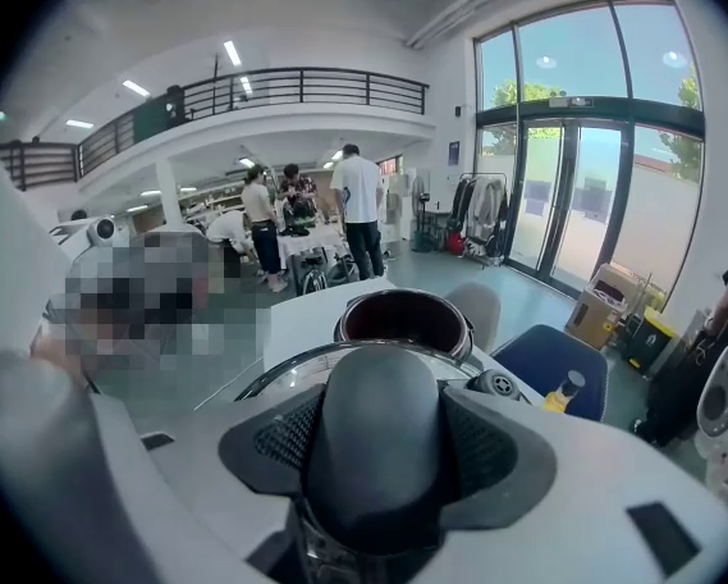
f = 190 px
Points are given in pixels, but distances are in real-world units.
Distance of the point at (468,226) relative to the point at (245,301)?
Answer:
4.67 m
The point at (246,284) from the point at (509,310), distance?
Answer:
4.43 m
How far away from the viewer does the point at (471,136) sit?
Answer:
3.27 m
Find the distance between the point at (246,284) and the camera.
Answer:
3.41 m
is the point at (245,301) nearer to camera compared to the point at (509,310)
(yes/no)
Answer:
no
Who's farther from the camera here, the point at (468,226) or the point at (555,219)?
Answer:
the point at (468,226)
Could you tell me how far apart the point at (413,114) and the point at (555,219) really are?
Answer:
4.12 m
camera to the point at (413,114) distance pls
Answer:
3.77 m
